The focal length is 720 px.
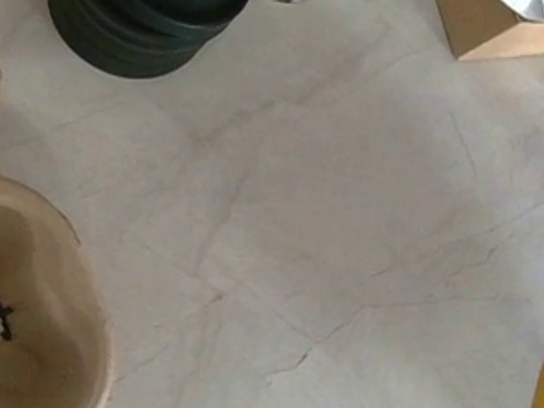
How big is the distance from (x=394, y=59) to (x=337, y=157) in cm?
7.9

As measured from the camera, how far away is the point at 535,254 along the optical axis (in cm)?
45.9

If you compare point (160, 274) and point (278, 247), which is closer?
point (160, 274)

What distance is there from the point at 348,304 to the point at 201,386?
0.092 meters

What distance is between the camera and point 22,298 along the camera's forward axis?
27.0cm

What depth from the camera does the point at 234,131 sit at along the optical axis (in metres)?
0.389

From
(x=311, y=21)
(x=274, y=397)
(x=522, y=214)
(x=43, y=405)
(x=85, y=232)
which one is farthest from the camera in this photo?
(x=522, y=214)

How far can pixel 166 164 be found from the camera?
369 mm

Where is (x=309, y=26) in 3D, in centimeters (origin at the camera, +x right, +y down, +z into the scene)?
(2.2, -10.5, 42.2)

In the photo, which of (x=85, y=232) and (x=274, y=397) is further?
(x=274, y=397)

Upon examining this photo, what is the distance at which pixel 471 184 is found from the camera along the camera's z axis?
0.449 metres

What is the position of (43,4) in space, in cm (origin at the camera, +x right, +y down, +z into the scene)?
(-11.8, -10.3, 35.6)

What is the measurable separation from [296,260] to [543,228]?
0.568 ft

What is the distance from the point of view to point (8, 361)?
0.935 ft

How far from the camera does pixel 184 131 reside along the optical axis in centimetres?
37.6

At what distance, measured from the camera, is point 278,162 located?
39.6 centimetres

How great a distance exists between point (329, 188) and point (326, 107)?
0.155 ft

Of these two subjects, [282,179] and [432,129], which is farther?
[432,129]

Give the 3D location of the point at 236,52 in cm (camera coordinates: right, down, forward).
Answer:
(-2.0, -8.5, 39.8)

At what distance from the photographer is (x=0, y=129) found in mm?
337

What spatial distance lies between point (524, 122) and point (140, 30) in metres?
0.275

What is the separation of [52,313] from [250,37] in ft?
0.680

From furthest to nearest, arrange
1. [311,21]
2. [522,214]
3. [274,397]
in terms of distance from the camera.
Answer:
1. [522,214]
2. [311,21]
3. [274,397]
